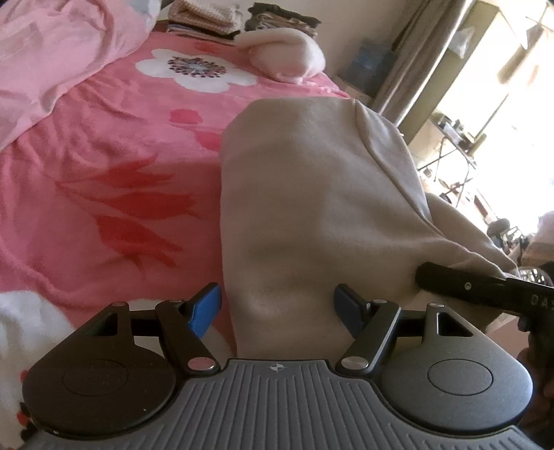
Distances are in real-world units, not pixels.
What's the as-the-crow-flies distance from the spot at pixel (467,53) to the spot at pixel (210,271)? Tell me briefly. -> Looks like 217.0 centimetres.
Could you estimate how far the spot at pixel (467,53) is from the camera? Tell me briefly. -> Estimated at 116.6 centimetres.
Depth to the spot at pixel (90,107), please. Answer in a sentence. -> The spot at pixel (90,107) sits about 24.5 centimetres away.
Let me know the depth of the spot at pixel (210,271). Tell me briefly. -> 19.3 centimetres or so.
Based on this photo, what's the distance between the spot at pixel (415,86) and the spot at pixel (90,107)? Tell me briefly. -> Just about 176.2 centimetres.
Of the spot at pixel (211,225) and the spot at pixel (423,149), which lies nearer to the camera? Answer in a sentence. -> The spot at pixel (211,225) is closer to the camera.
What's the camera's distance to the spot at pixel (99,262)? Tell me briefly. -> Depth: 15.9 centimetres.
